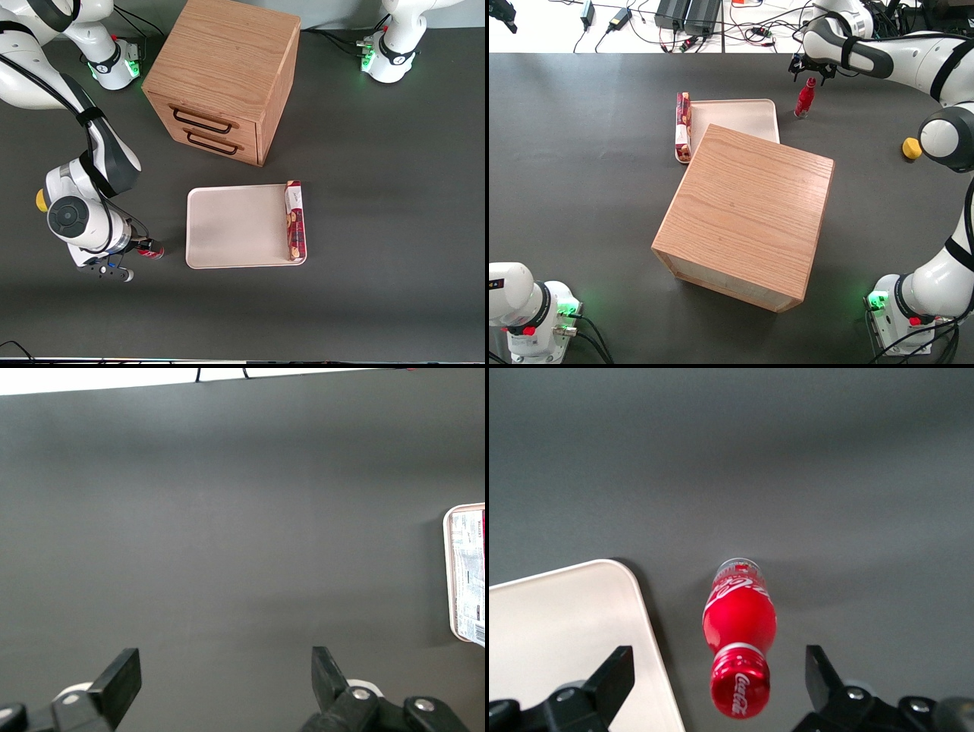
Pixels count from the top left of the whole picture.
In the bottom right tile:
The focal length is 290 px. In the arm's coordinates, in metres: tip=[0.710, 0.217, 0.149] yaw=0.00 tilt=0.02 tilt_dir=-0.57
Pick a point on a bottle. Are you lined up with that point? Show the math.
Bottle: pixel (740, 627)
Where the gripper would land: (716, 650)
Error right in the image ≈ 0.013 m
Error up in the image ≈ 0.008 m
Image right, in the arm's axes = (cos(yaw), sin(yaw)) = (cos(0.00), sin(0.00)) = (1.000, 0.000)
Image up, in the arm's axes = (-sin(yaw), cos(yaw)) = (0.000, 1.000)
Move = error right × image right + error up × image up = 0.013 × (1.000, 0.000) + 0.008 × (0.000, 1.000) = (0.013, 0.008) m
Target = tip + move = (0.710, 0.217) + (0.013, 0.008) = (0.723, 0.225) m
Distance to move = √(0.013² + 0.008²) = 0.015 m
Lined up (within 0.02 m)? 0.015 < 0.02, so yes
